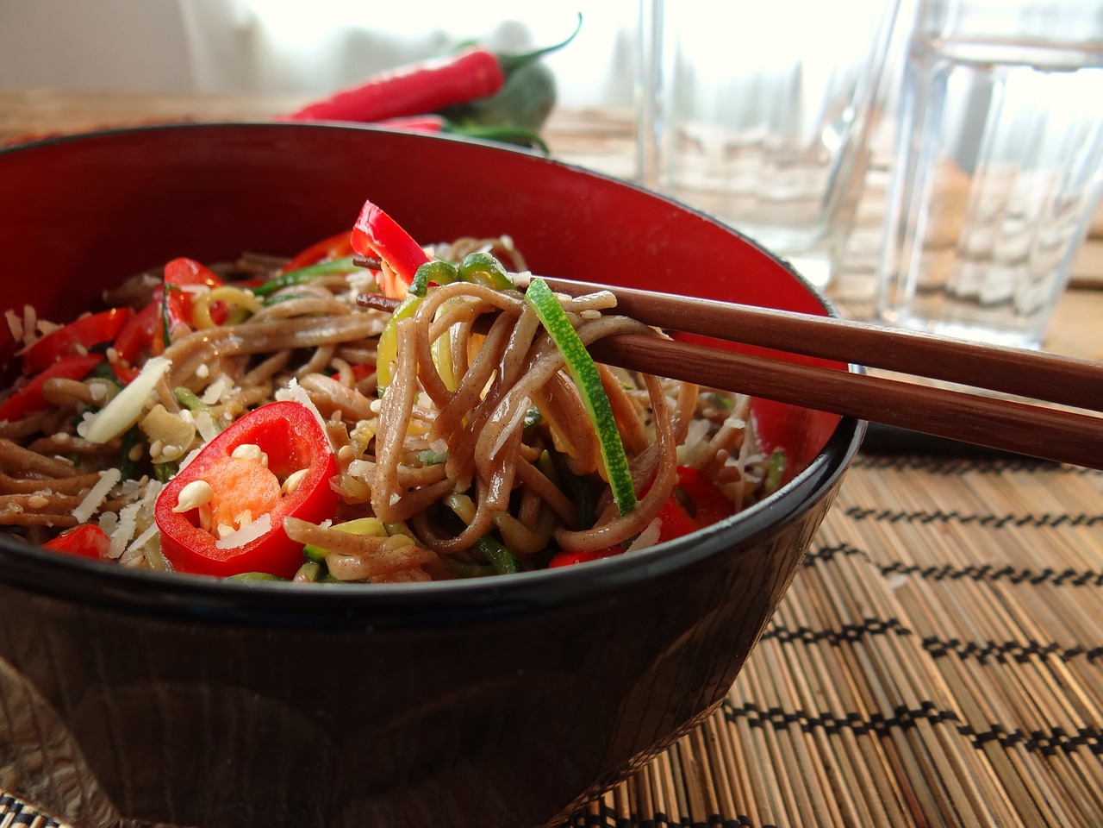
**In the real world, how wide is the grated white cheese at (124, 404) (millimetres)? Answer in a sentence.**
Measured across, the grated white cheese at (124, 404) comes to 5 mm.

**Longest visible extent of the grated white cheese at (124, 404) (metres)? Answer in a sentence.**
The longest side of the grated white cheese at (124, 404) is approximately 0.02 m.

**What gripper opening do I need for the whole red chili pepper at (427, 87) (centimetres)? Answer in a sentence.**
The whole red chili pepper at (427, 87) has a width of 2 cm.

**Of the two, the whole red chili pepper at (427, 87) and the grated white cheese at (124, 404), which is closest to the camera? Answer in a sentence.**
Between the whole red chili pepper at (427, 87) and the grated white cheese at (124, 404), the one more in the foreground is the grated white cheese.

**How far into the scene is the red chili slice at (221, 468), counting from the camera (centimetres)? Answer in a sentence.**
The red chili slice at (221, 468) sits 19 cm from the camera.

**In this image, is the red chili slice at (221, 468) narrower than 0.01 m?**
No

